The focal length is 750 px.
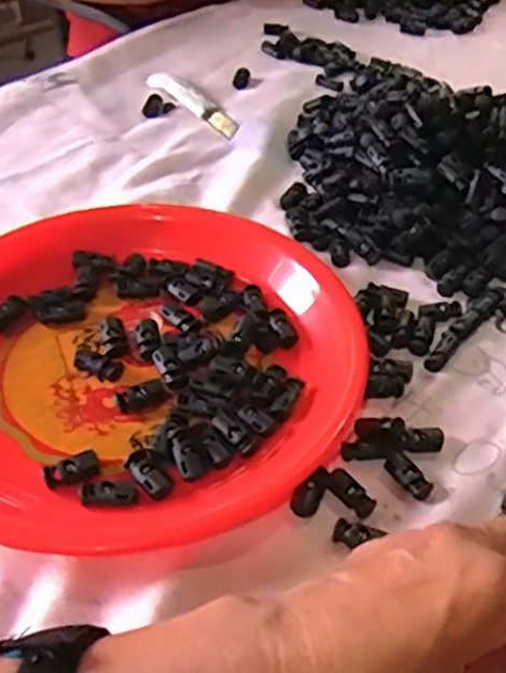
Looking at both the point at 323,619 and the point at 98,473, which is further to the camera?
the point at 98,473

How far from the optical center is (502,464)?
0.384 m

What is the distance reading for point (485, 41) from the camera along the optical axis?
0.761 metres

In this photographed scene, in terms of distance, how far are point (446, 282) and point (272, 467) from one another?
18.6 cm

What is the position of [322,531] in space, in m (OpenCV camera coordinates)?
(0.034, 0.096, 0.362)

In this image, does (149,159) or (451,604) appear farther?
(149,159)

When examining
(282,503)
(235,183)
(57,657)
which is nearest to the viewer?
(57,657)

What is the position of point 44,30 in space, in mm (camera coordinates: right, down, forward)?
(-442, -652, 1657)

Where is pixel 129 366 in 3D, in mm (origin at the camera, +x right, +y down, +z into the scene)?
(-69, 17, 429)

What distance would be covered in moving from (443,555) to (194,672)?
0.311 feet

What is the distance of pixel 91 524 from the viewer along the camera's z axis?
360mm

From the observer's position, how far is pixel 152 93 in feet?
2.171

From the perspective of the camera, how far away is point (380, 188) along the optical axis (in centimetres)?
52.6

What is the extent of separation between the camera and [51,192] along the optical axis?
57.2 cm

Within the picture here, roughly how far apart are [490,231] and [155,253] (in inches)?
8.84

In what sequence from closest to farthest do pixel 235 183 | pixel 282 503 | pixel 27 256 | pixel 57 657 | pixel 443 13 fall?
pixel 57 657, pixel 282 503, pixel 27 256, pixel 235 183, pixel 443 13

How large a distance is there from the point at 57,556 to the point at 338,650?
0.510ft

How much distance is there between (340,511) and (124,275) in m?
0.212

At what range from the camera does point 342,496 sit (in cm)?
36.7

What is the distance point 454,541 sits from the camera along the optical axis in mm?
267

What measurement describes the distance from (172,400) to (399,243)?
0.193 m

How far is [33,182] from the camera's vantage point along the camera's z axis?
57.8 cm

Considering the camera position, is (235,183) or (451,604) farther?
(235,183)
